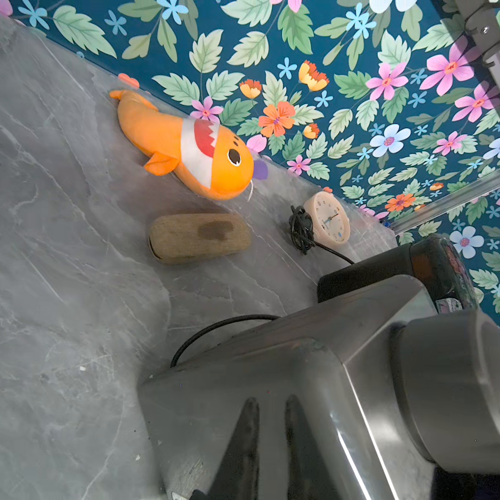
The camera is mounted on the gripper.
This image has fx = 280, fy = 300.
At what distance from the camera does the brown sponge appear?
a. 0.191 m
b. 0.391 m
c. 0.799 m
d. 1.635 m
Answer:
b
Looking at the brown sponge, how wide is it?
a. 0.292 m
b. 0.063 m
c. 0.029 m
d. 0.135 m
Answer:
b
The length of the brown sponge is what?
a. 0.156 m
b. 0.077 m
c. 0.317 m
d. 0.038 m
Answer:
a
